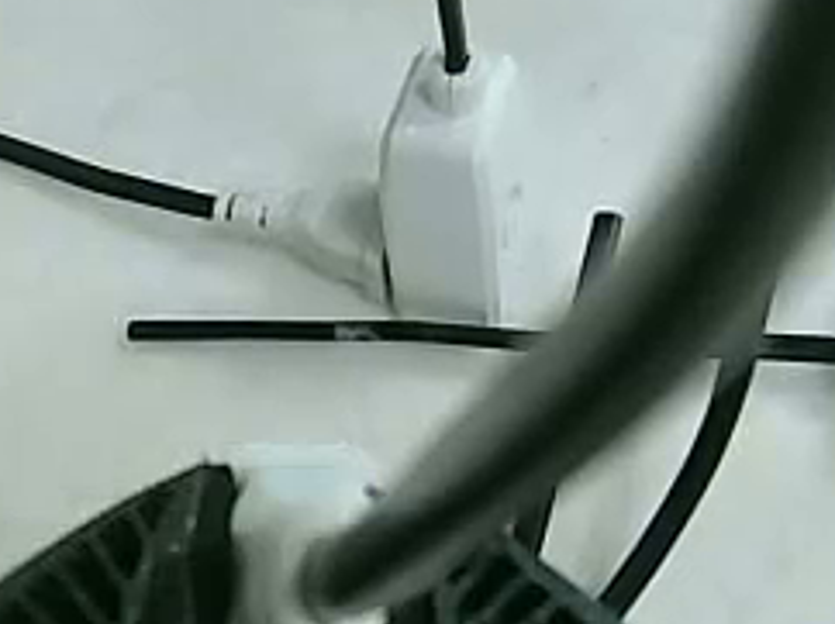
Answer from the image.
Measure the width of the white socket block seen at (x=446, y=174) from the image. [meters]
Roughly 0.022 meters.
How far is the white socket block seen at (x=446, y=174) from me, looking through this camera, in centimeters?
About 25.9 centimeters.
